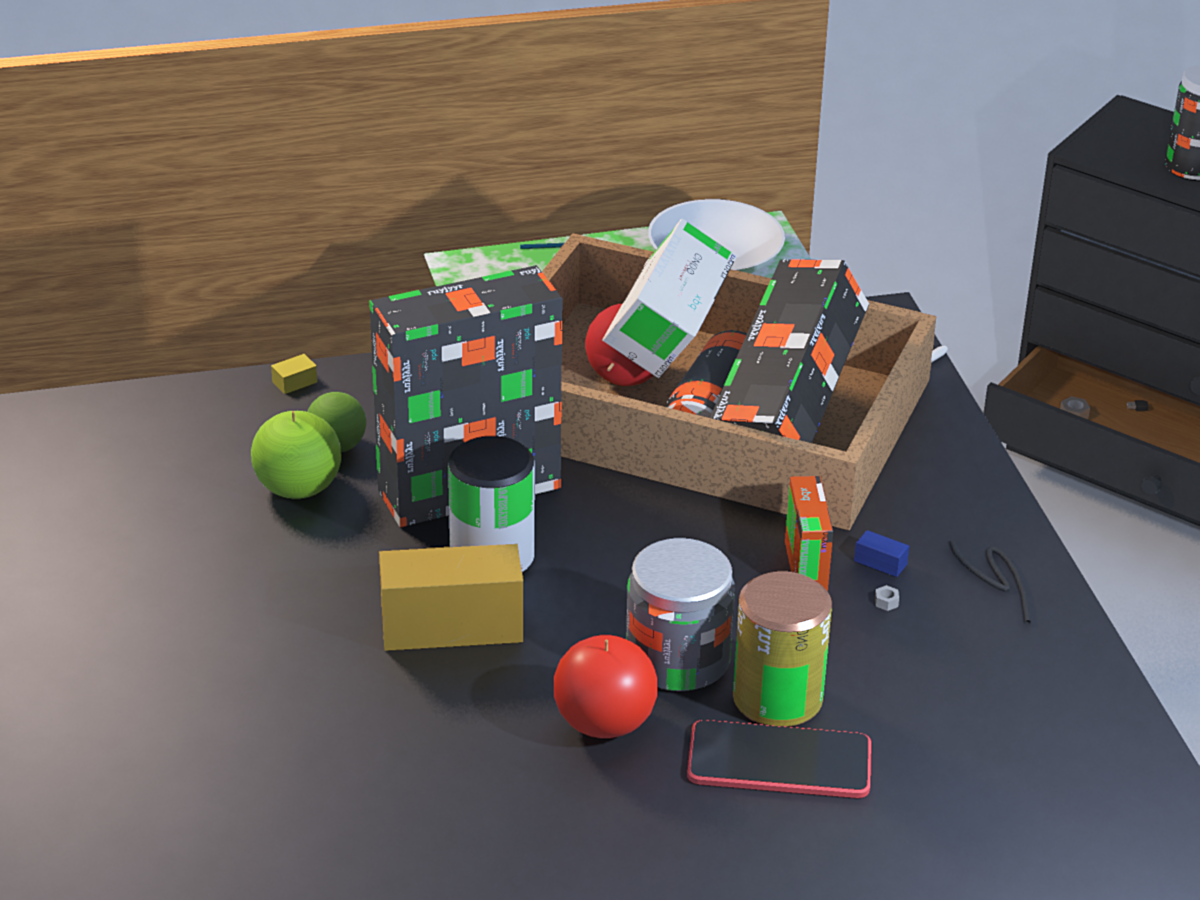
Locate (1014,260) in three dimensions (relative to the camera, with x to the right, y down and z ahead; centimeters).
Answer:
(73.2, -33.5, 431.5)

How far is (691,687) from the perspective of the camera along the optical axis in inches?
79.42

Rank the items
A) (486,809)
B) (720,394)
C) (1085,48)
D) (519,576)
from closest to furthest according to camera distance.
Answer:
(486,809)
(519,576)
(720,394)
(1085,48)

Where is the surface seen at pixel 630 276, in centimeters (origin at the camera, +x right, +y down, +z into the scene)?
(3.1, -17.4, 245.1)

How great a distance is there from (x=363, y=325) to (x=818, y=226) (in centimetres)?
173.0

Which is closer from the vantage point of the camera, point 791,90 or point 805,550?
point 805,550

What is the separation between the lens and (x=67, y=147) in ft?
8.55

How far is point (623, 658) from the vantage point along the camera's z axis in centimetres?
194.4

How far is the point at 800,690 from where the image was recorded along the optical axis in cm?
196.7

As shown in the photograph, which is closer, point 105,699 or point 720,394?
point 105,699

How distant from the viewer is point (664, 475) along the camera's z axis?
225.0 centimetres

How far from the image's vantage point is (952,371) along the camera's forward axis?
2.41m

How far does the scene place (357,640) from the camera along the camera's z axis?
2070 mm

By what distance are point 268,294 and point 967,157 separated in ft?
7.09

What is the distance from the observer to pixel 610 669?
1.94 meters

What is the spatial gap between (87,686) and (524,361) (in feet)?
1.53

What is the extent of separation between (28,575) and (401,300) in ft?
1.33
